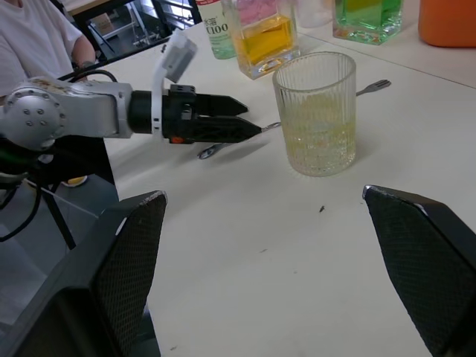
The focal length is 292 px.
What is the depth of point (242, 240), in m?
0.255
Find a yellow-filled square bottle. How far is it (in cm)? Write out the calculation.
Pixel: (263, 33)
Edges: (232, 41), (294, 24)
Span in pixels = sqrt((294 - 232)^2 + (41 - 24)^2) = 64 px
Actual span ≈ 9.7 cm
Depth = focal length * actual span / span in pixels = 292 * 9.7 / 64 = 44.3 cm
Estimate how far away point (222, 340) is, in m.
0.200
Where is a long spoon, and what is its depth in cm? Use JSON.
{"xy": [274, 126], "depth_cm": 35.8}
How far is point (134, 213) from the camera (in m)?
0.076
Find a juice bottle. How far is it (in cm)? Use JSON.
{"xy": [215, 25], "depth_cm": 50.8}
